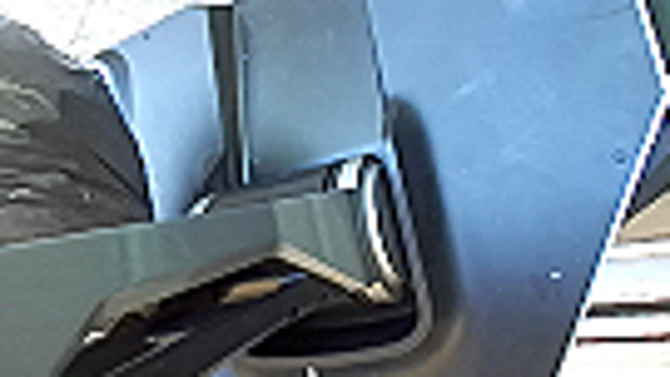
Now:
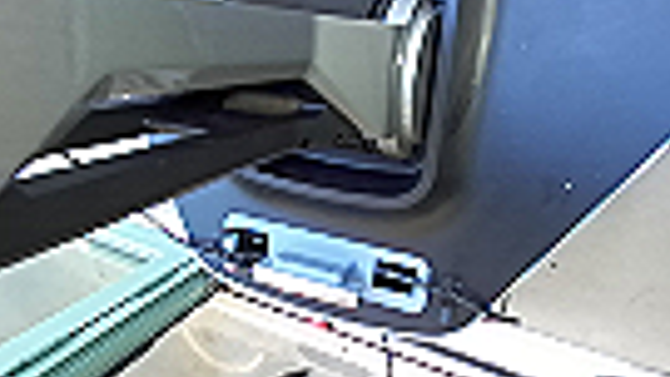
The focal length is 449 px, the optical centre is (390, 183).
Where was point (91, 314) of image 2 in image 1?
out of view
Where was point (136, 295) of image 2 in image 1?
out of view
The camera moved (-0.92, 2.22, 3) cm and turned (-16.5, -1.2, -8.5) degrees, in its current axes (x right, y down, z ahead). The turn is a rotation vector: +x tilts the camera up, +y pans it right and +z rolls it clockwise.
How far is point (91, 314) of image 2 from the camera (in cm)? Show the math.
Match in image 1: out of view, so can't triangulate
Depth ≈ 81.6 cm
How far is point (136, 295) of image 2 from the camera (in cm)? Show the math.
Match in image 1: out of view, so can't triangulate
Depth ≈ 87.9 cm
